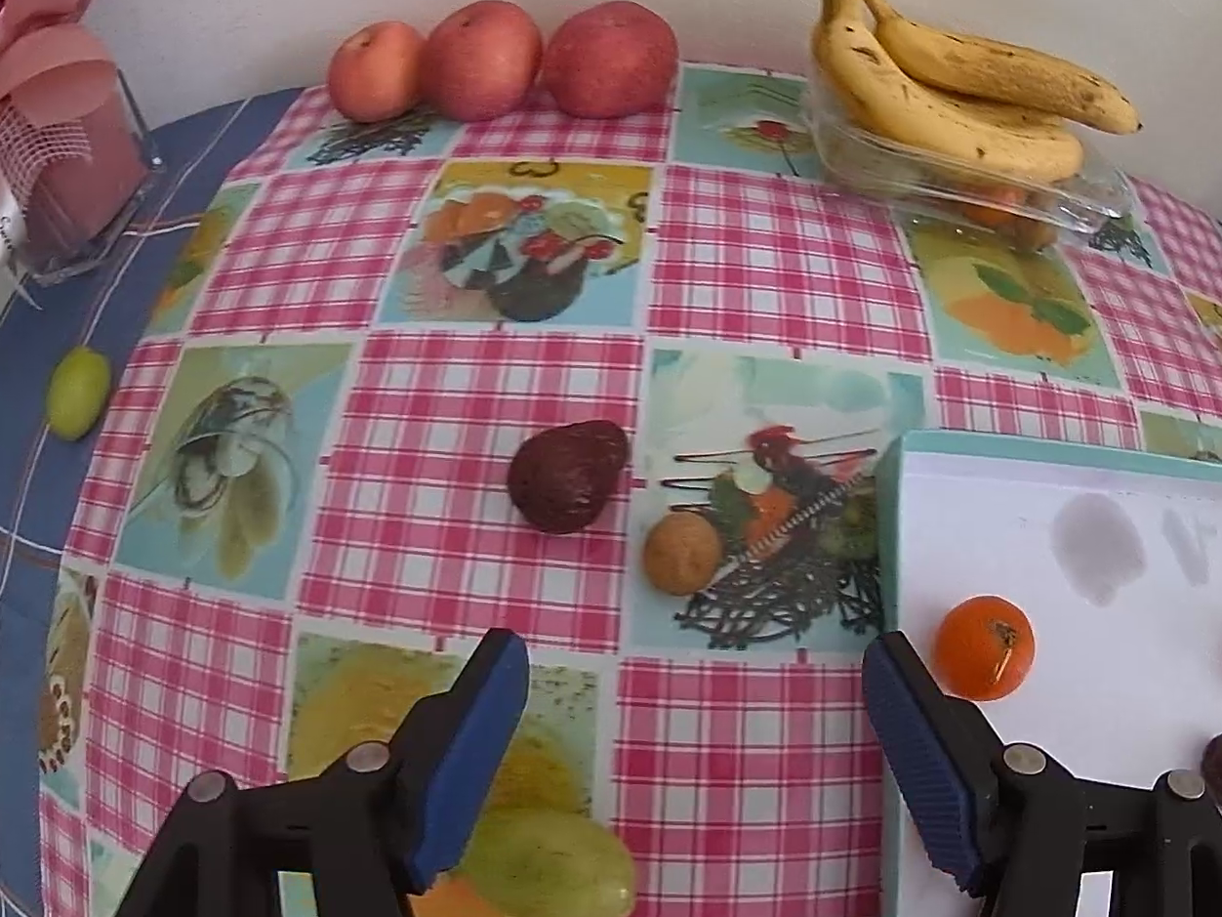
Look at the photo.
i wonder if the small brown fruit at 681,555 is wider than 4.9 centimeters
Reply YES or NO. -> NO.
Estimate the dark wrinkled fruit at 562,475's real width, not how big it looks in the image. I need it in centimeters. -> Looks like 3.4 centimeters.
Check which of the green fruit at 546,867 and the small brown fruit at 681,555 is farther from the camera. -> The small brown fruit, I'd say.
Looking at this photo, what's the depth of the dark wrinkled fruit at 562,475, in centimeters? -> Estimated at 18.5 centimeters.
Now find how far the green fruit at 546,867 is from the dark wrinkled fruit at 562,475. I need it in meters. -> Somewhere around 0.117 meters.
